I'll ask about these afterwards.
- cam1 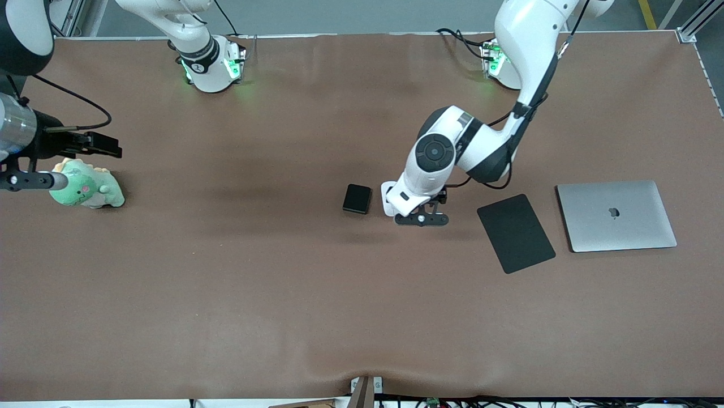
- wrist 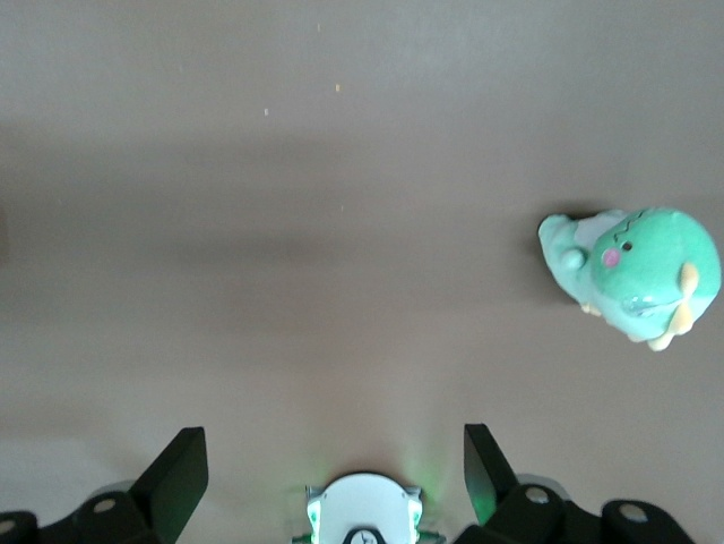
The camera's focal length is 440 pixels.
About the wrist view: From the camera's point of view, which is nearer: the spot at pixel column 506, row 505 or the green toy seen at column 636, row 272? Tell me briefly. That would be the spot at pixel column 506, row 505.
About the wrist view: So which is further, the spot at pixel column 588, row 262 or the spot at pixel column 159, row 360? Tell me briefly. The spot at pixel column 159, row 360, it's more distant.
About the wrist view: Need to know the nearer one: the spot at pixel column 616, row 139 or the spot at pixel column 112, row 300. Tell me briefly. the spot at pixel column 616, row 139
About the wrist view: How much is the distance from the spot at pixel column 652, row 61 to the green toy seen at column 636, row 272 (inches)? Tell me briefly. approx 9.8 inches
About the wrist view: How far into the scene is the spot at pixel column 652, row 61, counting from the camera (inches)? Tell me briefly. Close to 18.3 inches.
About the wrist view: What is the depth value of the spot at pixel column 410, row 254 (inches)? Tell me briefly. Estimated at 21.6 inches.
